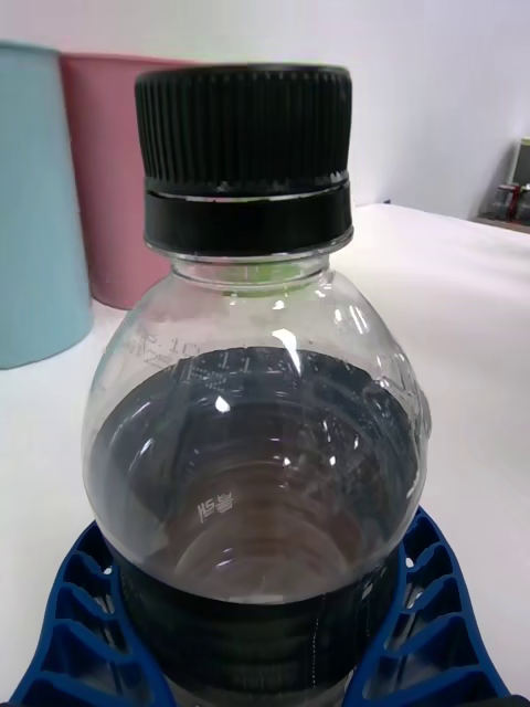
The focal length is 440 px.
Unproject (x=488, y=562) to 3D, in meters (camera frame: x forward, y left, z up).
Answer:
(0.219, -0.115, -0.105)

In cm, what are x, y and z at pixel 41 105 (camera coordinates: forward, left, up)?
(29.6, 15.3, 17.2)

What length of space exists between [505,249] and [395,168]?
37.7cm

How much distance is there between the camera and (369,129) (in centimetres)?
86.2

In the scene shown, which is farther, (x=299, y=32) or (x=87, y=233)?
(x=299, y=32)

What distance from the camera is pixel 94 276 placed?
449 millimetres

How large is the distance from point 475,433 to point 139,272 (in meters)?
0.329

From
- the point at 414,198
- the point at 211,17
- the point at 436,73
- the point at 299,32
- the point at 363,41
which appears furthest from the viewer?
the point at 414,198

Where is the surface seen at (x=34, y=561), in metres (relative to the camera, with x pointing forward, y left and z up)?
(0.205, 0.109, -0.098)

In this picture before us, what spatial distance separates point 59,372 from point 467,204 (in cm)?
145.2

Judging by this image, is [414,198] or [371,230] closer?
[371,230]

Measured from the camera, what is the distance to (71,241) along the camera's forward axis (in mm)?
358

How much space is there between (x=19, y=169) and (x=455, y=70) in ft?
3.567

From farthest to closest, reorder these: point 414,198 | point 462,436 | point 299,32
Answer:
point 414,198
point 299,32
point 462,436

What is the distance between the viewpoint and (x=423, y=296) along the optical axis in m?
0.530

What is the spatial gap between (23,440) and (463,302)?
1.574ft

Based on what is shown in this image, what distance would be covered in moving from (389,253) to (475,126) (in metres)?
0.832

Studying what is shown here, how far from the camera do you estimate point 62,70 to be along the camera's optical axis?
0.345 m

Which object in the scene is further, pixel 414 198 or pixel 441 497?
pixel 414 198

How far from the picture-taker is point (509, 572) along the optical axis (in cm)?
21.5

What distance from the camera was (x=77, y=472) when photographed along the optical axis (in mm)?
258

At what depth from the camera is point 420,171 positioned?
1.090m

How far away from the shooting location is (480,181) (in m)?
1.429
